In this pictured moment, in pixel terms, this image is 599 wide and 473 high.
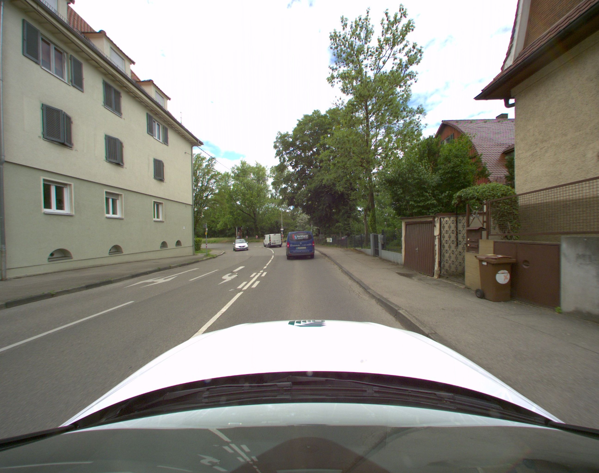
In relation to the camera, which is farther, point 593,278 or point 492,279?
point 492,279

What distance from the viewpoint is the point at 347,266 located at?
10.1 m

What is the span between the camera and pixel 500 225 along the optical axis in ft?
17.7

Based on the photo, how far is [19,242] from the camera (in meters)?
8.47

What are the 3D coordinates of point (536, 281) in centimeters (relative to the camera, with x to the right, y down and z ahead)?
(428, 84, 411)

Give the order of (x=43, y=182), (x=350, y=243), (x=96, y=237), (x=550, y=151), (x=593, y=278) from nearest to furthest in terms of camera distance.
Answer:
(x=593, y=278)
(x=550, y=151)
(x=43, y=182)
(x=96, y=237)
(x=350, y=243)

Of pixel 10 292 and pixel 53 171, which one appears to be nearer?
pixel 10 292

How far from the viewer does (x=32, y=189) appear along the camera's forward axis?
8.90 metres

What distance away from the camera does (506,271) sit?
14.9 ft

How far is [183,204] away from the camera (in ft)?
66.0

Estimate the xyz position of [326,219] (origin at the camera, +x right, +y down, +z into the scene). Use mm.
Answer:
(2829, -1956, 28015)

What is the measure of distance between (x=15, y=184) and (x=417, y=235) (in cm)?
1520

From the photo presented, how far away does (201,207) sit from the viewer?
3564 centimetres

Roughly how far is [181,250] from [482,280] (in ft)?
68.3

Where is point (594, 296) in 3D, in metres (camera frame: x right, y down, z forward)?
(4.26, 0.88, 3.28)

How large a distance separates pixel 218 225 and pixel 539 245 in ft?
205

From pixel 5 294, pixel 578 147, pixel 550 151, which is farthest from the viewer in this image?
pixel 5 294

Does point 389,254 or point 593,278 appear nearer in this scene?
point 593,278

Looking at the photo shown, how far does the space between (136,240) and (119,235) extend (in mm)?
1354

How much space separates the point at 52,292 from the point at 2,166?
536cm

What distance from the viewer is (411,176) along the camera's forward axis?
9.51 metres

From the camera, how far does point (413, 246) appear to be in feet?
29.0

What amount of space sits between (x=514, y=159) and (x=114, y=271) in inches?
602
